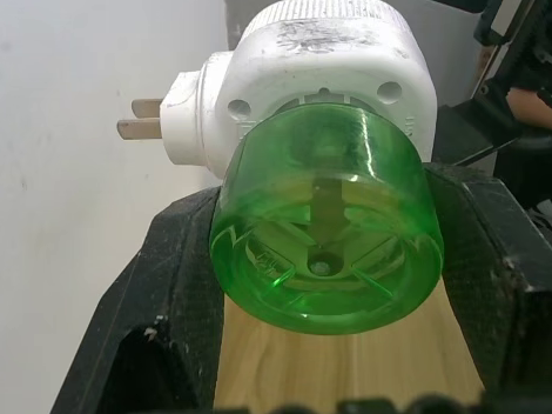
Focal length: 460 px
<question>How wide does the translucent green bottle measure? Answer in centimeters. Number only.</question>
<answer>3.8</answer>
